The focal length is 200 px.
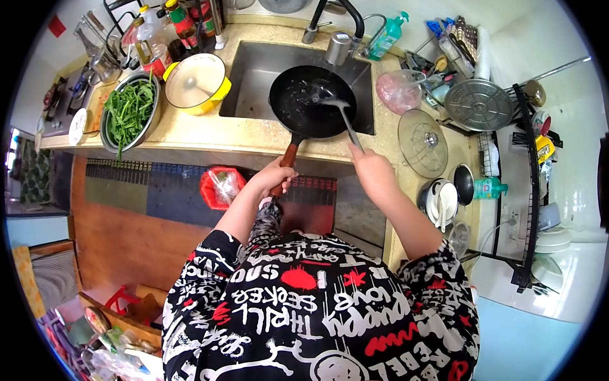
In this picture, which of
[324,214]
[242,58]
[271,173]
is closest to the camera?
[271,173]

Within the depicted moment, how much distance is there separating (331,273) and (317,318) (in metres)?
0.089

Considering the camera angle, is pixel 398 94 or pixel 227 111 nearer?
pixel 398 94

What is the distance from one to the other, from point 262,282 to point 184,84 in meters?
0.668

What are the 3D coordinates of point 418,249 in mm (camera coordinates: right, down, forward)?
(234, 125, 351)

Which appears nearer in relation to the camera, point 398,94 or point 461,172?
point 398,94

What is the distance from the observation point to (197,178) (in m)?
1.331

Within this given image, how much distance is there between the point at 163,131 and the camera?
54.5 cm

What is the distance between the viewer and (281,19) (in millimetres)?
599

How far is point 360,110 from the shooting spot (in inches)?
31.82

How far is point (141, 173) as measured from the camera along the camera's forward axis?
4.072ft

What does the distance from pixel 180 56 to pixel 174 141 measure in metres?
0.349

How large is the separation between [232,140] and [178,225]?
118.3 centimetres

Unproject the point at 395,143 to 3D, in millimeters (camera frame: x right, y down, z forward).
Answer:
(356, -181, 713)

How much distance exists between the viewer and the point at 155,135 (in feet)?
1.758

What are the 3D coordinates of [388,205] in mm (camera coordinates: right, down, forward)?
(166, 32, 373)

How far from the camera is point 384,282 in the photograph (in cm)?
27.1

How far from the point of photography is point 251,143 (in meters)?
0.602

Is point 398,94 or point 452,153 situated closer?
point 398,94

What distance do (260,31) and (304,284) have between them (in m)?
0.875

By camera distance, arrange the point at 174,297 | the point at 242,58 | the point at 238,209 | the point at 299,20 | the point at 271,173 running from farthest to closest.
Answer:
the point at 242,58 > the point at 299,20 > the point at 271,173 > the point at 238,209 > the point at 174,297

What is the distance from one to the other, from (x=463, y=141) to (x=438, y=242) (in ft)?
2.701

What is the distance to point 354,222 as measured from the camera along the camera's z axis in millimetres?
1147
